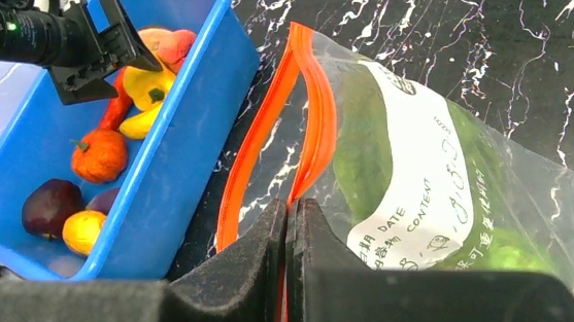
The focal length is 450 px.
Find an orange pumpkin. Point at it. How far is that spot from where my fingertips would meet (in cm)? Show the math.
Where the fingertips would meet: at (288, 207), depth: about 14.9 cm
Orange pumpkin: at (99, 161), depth: about 61.2 cm
Ahead = object depth - fingertip depth = 61.2 - 14.9 = 46.3 cm
Right of the fingertips: about -28.7 cm
Down from the fingertips: about -1.0 cm
Total distance = sqrt(ahead^2 + right^2 + down^2) = sqrt(46.3^2 + (-28.7)^2 + (-1.0)^2) = 54.5 cm
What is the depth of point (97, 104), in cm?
68.3
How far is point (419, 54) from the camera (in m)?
0.502
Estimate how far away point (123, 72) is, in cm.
68.8
